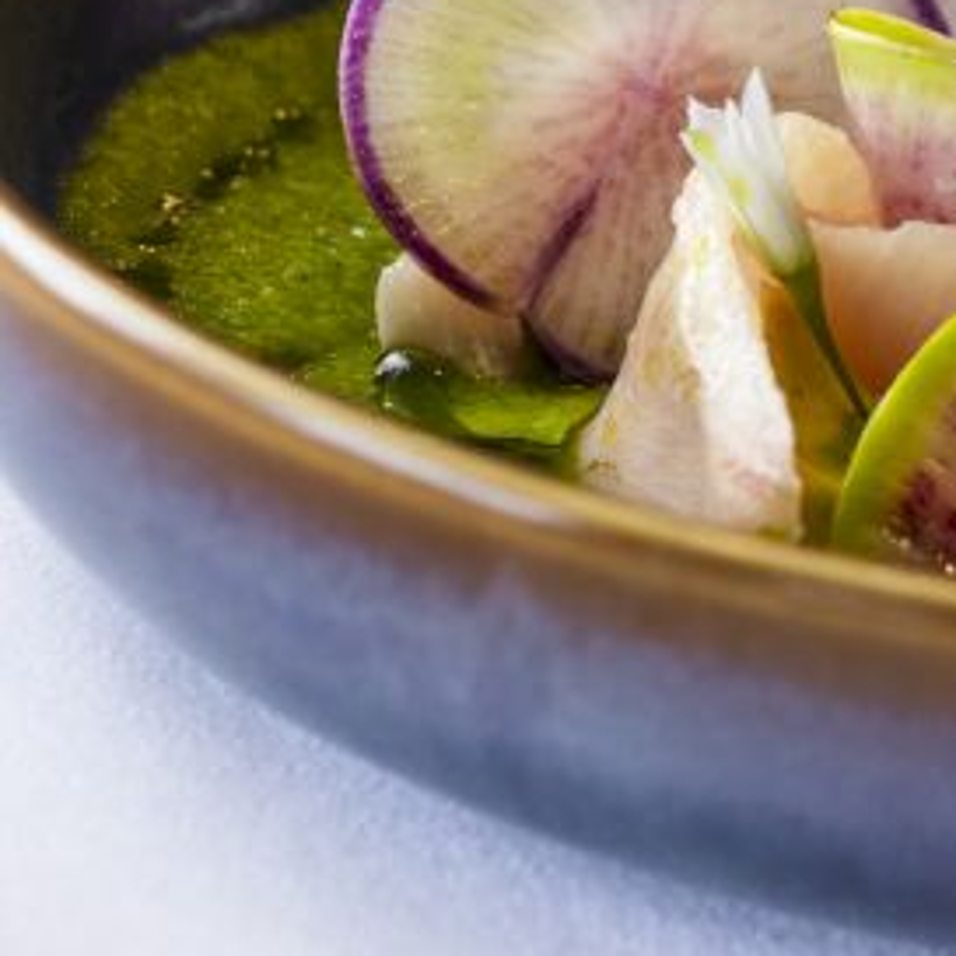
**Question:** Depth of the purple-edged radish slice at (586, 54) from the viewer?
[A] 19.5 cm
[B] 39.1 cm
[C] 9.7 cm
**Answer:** B

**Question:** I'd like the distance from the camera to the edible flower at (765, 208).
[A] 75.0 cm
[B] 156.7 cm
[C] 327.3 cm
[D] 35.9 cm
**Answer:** D

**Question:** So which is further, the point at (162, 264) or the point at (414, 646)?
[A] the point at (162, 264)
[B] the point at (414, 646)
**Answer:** A

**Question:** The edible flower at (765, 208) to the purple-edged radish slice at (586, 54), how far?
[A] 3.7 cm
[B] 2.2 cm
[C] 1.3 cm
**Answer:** A

